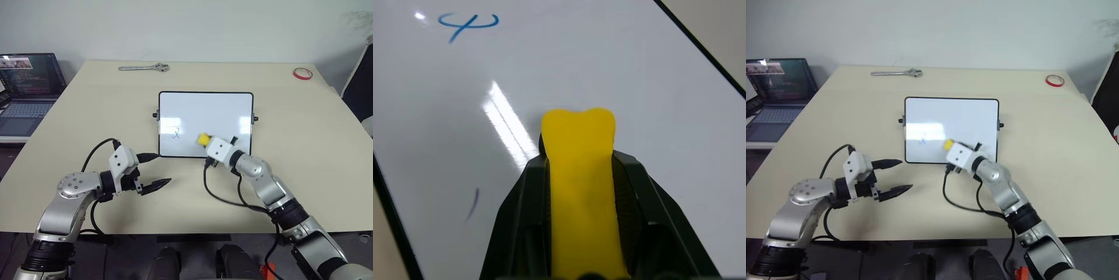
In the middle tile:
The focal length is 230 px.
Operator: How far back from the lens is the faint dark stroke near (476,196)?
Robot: 10.2 centimetres
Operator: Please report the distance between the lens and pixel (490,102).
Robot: 11.9 centimetres
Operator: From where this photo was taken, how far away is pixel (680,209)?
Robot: 6.6 centimetres
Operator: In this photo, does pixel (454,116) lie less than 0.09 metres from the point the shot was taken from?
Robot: no
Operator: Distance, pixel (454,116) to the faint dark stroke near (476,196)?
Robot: 4.2 centimetres
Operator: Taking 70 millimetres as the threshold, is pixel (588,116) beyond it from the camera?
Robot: yes
